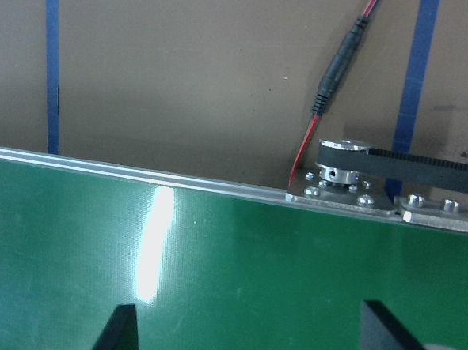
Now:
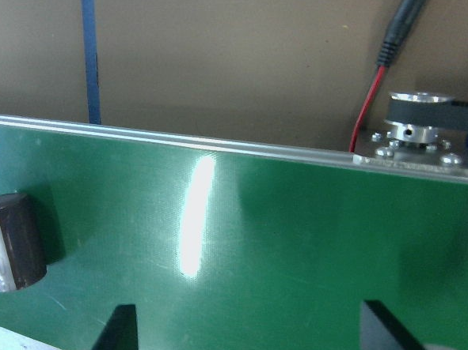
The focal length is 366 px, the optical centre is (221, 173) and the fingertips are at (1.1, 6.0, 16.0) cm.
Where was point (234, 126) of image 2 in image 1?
[187, 161]
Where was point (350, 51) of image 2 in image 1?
[289, 100]
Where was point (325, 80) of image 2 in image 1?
[268, 123]
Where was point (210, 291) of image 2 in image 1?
[171, 310]
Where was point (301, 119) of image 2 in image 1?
[248, 157]
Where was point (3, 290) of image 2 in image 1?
out of view
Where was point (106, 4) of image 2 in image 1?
[70, 41]
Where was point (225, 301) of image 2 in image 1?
[184, 320]
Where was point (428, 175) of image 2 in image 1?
[345, 213]
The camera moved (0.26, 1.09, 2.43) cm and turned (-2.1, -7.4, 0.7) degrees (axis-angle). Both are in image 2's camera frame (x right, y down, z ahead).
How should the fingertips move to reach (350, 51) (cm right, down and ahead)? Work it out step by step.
In image 1: (289, 100)
Lens distortion: small
Without the rotation = (289, 100) rotated by (2.1, 7.4, -0.7) degrees = (339, 82)
Parallax in y = 82 - 51 = 31 px
Pixels from centre = 82 - 173 = -91 px
Depth = (focal length · move down - pixels from centre · move ahead) / parallax = (366 · 1.09 - (-91) · 2.43) / 31 = (398.94 - (-221.13)) / 31 = 620.07 / 31 = 20.0 cm
Right of the camera = (x - centre x) · depth / focal length = (350 - 221) · 20.0 / 366 = 7.0 cm
Down from the camera = (y - centre y) · depth / focal length = (51 - 173) · 20.0 / 366 = -6.7 cm
Offset = (right, down, depth) - fingertips = (7.0, -6.7, 20.0) - (1.1, 6.0, 16.0) = (5.9, -12.7, 4.0) cm
Would the fingertips close on that exact spot? no
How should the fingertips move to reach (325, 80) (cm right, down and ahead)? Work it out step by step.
In image 1: (268, 123)
Lens distortion: small
Without the rotation = (268, 123) rotated by (2.1, 7.4, -0.7) degrees = (317, 107)
Parallax in y = 107 - 80 = 27 px
Pixels from centre = 107 - 173 = -66 px
Depth = (focal length · move down - pixels from centre · move ahead) / parallax = (366 · 1.09 - (-66) · 2.43) / 27 = (398.94 - (-160.38)) / 27 = 559.32 / 27 = 20.7 cm
Right of the camera = (x - centre x) · depth / focal length = (325 - 221) · 20.7 / 366 = 5.9 cm
Down from the camera = (y - centre y) · depth / focal length = (80 - 173) · 20.7 / 366 = -5.3 cm
Offset = (right, down, depth) - fingertips = (5.9, -5.3, 20.7) - (1.1, 6.0, 16.0) = (4.8, -11.3, 4.7) cm
Would the fingertips close on that exact spot? no
